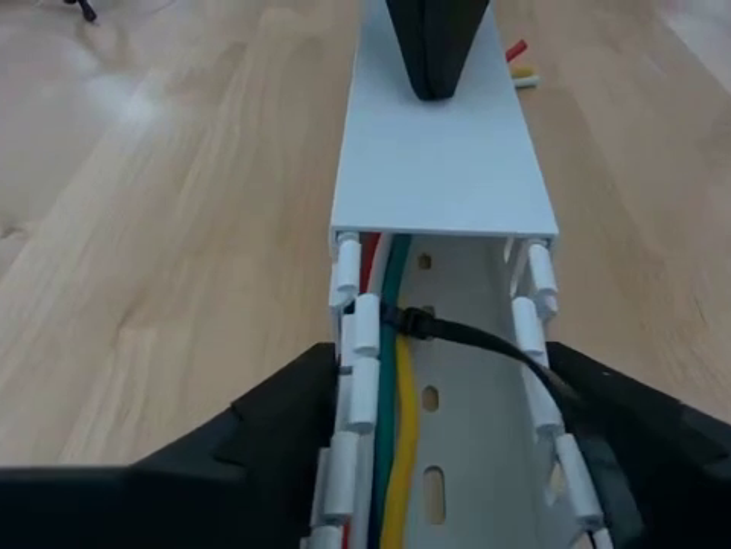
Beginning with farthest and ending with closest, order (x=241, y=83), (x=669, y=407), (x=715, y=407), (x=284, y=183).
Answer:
(x=241, y=83) > (x=284, y=183) > (x=715, y=407) > (x=669, y=407)

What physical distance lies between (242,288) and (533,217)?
0.09 m

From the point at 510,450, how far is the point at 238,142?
16.1cm

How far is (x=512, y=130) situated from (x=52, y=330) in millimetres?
142

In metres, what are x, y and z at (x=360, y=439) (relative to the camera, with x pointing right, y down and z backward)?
(-0.001, 0.028, -0.083)

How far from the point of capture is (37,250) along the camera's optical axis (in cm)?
17.0

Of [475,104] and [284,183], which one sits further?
[284,183]

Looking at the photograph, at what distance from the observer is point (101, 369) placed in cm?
13.9

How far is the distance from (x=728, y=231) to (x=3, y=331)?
0.797ft

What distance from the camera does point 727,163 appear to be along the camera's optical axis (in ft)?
0.66

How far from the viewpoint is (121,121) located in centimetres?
22.3

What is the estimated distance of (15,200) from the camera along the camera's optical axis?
0.19 meters

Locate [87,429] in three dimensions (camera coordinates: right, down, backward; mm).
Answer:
(-69, 39, -127)

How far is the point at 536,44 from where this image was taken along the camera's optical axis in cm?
28.0

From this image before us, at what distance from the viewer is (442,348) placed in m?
0.14

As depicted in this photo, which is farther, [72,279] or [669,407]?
[72,279]

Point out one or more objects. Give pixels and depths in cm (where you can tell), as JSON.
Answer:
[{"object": "cables", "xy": [405, 382]}, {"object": "white cover", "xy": [440, 168], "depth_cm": 12.0}, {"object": "thin black tie", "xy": [459, 339]}]

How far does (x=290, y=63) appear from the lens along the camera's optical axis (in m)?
0.26
